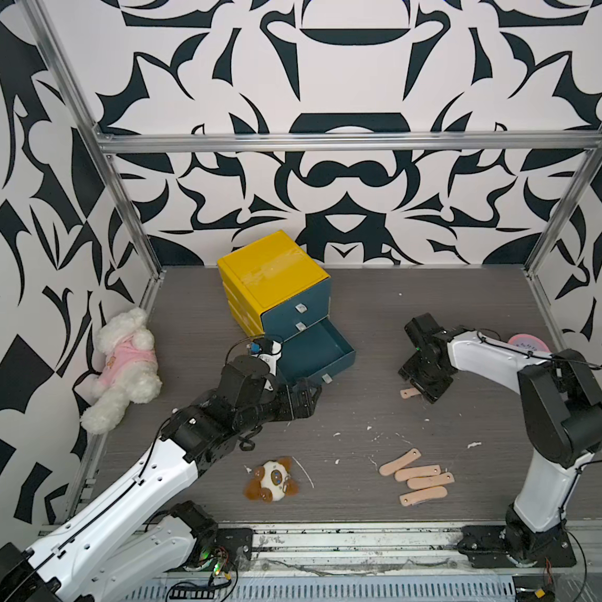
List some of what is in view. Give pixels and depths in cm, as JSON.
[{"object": "yellow drawer cabinet", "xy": [256, 281], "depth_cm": 85.7}, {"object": "teal top drawer", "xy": [290, 310], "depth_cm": 86.6}, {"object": "brown white plush toy", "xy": [271, 481], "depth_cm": 80.2}, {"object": "white plush dog pink shirt", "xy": [129, 372], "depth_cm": 89.6}]
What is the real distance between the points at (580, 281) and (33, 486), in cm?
133.6
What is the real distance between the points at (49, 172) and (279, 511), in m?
0.83
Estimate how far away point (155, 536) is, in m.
0.59
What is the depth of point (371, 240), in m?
1.20
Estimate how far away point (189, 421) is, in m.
0.55
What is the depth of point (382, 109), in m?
0.90
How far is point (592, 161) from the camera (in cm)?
96.9
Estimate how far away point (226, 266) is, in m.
0.92
